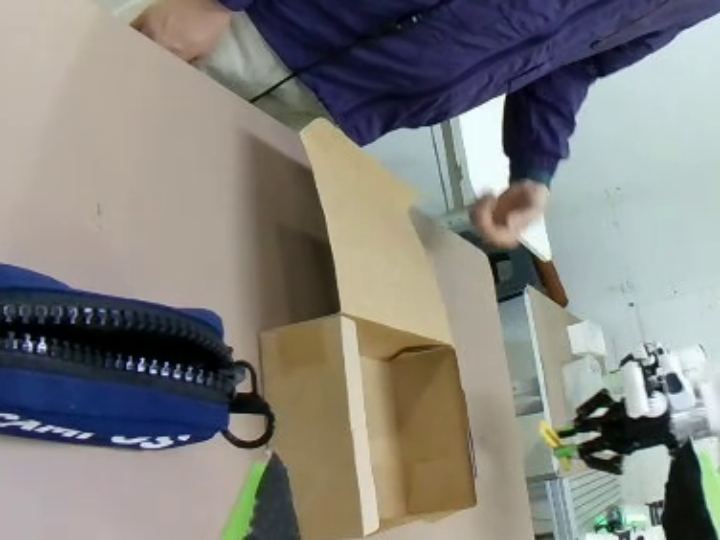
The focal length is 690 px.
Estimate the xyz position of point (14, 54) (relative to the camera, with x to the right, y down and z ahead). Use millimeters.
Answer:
(-244, -147, 428)

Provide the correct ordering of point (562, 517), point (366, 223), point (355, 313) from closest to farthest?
1. point (355, 313)
2. point (366, 223)
3. point (562, 517)

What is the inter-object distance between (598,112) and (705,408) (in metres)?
1.989

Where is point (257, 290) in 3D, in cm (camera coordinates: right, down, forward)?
(-9.3, 1.8, 62.2)

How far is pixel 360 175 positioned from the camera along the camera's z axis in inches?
27.98

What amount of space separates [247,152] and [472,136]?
2.694 ft

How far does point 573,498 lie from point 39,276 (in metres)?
1.906

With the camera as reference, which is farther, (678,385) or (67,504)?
(678,385)

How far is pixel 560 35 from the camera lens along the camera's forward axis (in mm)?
704

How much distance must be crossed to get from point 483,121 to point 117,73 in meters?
1.083

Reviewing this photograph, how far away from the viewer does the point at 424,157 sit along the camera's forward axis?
2357 mm

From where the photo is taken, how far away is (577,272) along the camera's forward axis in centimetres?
346.0

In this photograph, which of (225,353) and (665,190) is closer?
(225,353)

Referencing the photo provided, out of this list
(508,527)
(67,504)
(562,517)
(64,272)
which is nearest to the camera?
(67,504)

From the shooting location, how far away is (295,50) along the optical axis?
72.7 centimetres

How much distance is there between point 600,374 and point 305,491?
1785 mm

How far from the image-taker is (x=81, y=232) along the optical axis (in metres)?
0.457

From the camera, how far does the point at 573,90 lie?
0.887 meters

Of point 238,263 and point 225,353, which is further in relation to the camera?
point 238,263

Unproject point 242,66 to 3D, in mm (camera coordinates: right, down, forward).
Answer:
(-134, -225, 744)

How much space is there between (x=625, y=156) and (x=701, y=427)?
93.10 inches

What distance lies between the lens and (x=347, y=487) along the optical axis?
535 millimetres

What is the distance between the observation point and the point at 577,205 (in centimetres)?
349.7
